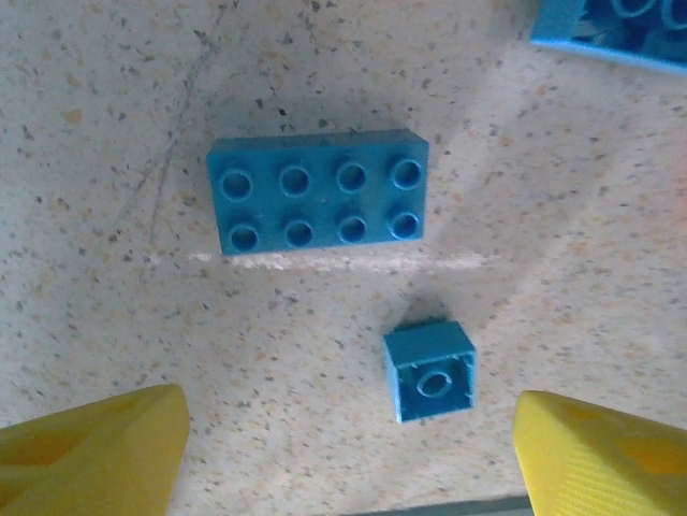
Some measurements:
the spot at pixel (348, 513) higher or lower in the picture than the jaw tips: lower
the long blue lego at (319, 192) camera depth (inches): 4.8
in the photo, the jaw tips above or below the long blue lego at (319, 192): below
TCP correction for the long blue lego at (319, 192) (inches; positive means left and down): [0.4, -1.3]
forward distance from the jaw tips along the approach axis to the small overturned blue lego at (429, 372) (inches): 2.2
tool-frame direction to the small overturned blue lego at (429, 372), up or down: down
